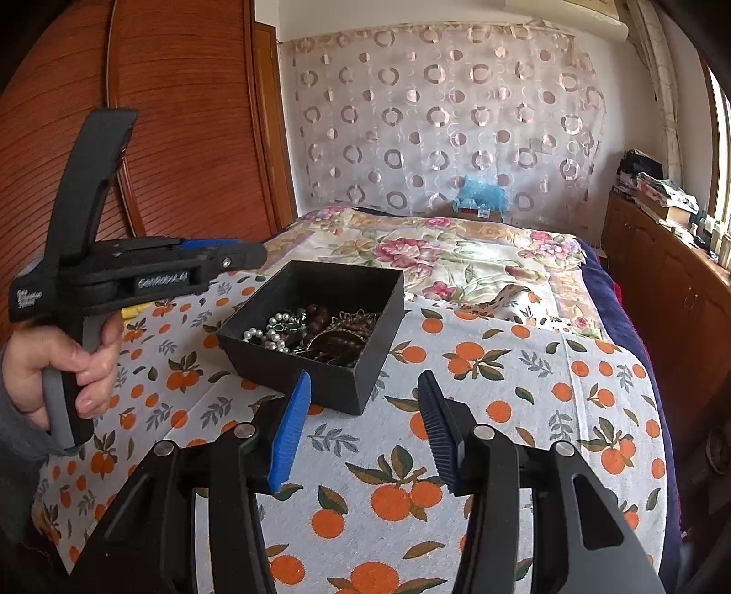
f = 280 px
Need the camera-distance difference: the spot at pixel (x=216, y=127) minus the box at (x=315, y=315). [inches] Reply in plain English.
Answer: The distance from the camera to the spot at pixel (x=216, y=127) exceeds that to the box at (x=315, y=315) by 22.1in.
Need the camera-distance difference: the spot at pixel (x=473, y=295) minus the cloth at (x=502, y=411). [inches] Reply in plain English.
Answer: The distance from the camera to the spot at pixel (x=473, y=295) exceeds that to the cloth at (x=502, y=411) by 23.5in.
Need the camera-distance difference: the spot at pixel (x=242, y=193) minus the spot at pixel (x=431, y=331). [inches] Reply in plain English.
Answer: The distance from the camera to the spot at pixel (x=242, y=193) exceeds that to the spot at pixel (x=431, y=331) by 32.8in.
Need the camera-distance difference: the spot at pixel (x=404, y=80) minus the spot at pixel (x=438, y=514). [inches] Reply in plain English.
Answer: The distance from the camera to the spot at pixel (x=404, y=80) exceeds that to the spot at pixel (x=438, y=514) by 51.0in.
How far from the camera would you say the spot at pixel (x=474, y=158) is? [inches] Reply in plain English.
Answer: In this image, the depth of the spot at pixel (x=474, y=158) is roughly 64.0in.
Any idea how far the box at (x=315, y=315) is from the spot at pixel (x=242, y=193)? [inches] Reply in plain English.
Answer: From the box at (x=315, y=315) to the spot at pixel (x=242, y=193) it is 42.6in.
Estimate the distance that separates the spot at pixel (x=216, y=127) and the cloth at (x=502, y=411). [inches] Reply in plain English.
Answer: The real-world distance between the spot at pixel (x=216, y=127) and the cloth at (x=502, y=411) is approximately 49.9in.
